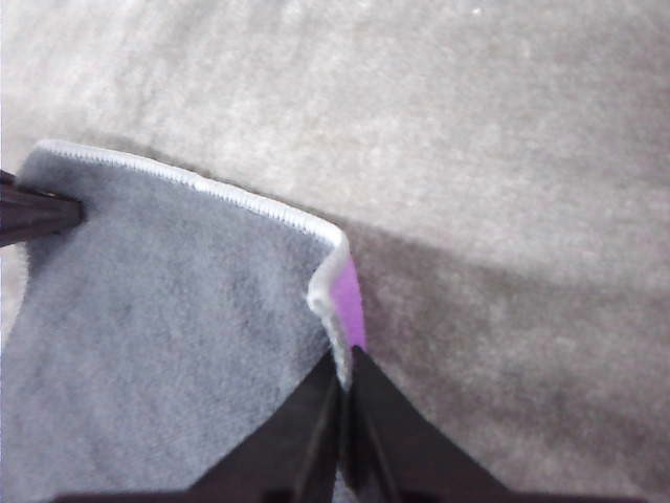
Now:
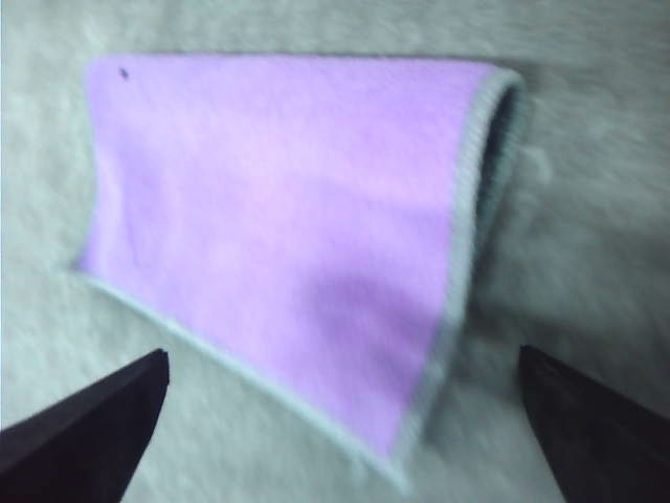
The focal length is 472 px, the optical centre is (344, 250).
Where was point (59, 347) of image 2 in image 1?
out of view
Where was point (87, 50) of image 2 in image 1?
out of view
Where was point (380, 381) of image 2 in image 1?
out of view
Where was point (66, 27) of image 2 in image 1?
out of view
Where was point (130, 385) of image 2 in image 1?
on the gripper
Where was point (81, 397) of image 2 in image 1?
on the gripper
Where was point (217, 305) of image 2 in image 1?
out of view
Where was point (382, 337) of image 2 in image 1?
out of view
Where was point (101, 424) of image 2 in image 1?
on the gripper
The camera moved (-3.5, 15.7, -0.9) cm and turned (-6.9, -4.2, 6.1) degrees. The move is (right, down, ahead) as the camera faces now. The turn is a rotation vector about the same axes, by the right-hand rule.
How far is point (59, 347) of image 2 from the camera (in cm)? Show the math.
Match in image 1: out of view, so can't triangulate
Depth ≈ 28.8 cm
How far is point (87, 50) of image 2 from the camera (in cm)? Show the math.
Match in image 1: out of view, so can't triangulate
Depth ≈ 30.9 cm
